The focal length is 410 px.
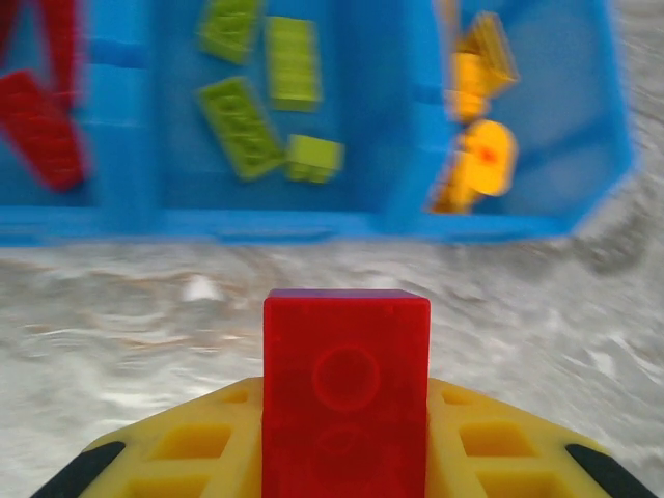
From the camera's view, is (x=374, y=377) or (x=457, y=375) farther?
(x=457, y=375)

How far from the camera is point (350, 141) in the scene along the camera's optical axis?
0.976 feet

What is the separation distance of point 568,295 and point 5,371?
1.401 feet

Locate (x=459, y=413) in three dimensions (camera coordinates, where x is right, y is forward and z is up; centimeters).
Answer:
(2.2, 7.2, -2.9)

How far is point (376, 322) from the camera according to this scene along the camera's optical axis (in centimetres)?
7.0

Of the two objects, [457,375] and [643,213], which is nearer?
[457,375]

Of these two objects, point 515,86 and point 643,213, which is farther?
point 643,213

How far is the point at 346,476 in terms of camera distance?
0.230 ft

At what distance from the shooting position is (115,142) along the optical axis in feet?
0.549

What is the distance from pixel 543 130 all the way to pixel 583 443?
314 mm

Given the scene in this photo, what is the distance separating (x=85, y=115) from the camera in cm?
15.9

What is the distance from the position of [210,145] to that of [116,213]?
0.103 meters

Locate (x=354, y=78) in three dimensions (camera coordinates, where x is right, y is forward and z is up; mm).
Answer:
(12, 288, 122)

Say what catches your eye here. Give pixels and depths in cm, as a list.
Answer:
- red brick [346, 358]: 7.0 cm

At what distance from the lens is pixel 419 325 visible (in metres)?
0.071

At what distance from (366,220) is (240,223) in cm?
7.7

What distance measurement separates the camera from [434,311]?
1.064 feet

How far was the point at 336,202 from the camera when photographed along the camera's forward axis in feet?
0.999
